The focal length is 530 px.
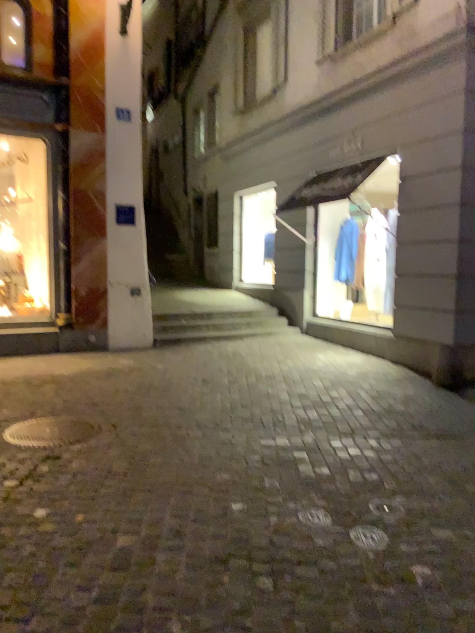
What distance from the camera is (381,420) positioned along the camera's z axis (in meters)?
4.28

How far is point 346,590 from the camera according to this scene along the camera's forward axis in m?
2.09

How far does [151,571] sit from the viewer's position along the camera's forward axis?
7.20 feet

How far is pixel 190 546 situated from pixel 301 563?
50cm

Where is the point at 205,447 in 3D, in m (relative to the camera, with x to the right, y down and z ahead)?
(-0.21, 0.94, 3.58)

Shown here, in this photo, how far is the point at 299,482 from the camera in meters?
3.06

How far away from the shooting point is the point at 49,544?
2.38 m

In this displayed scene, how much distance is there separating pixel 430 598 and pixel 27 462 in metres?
2.42

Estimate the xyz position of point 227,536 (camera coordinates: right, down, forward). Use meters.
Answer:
(-0.04, 1.07, 2.47)

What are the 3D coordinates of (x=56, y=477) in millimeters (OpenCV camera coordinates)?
(-1047, 978, 3066)

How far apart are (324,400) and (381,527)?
2273mm

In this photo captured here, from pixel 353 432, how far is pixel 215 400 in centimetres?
134

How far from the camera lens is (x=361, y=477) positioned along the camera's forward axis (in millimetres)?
3139

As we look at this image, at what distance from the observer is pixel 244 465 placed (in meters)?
3.29

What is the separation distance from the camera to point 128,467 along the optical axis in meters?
3.23

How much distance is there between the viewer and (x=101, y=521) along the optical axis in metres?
2.57
